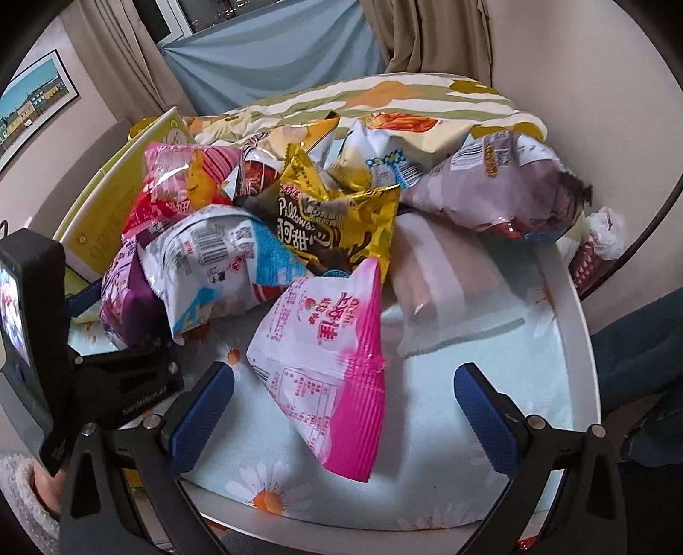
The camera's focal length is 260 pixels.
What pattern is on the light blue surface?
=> It has a pattern of white daisies with orange centres.
Please tell me the depth of the spot at pixel (358, 471) as seen from the camera. In millimetres, please. Tell me briefly.
=> Estimated at 79 mm.
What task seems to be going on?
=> A gripper seems to be about to pick up a packet from a group of snack bags.
I'd like the distance from the camera to the pink bag at (329, 367). In millimetres, please. Tell me briefly.
=> About 101 mm.
The spot at pixel (248, 330) — depth in millimetres? Tell me briefly.
=> Around 192 mm.
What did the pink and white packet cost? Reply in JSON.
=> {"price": null, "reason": "can't tell from the photo"}
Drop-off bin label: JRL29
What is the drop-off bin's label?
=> The drop-off bin's label is JRL29.
Give the depth of the spot at pixel (460, 242) relative to the camera. In millimetres, please. Tell me briefly.
=> About 149 mm.
